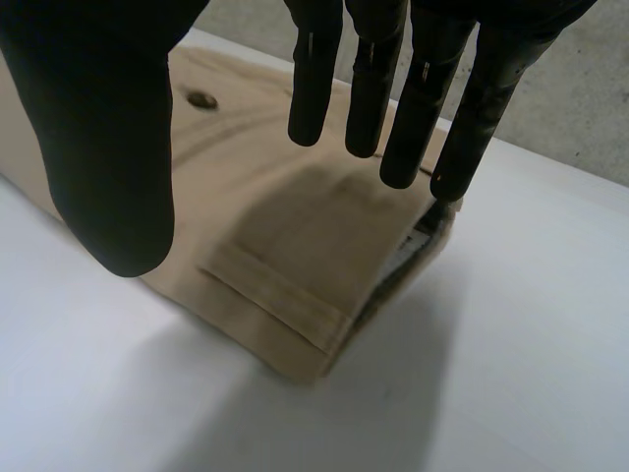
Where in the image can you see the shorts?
(266, 226)

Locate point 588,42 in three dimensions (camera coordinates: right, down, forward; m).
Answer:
(0.359, -0.246, 0.497)

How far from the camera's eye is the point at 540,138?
1.847ft

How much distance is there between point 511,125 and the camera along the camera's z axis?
0.574m

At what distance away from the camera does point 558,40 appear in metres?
0.510

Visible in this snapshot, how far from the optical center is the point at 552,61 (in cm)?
52.2

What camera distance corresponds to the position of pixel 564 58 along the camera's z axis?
1.689 feet

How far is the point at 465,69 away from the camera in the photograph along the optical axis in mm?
574

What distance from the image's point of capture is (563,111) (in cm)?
53.8

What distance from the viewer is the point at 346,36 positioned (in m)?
0.640

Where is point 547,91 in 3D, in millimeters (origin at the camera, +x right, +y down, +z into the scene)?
(332, -197, 537)
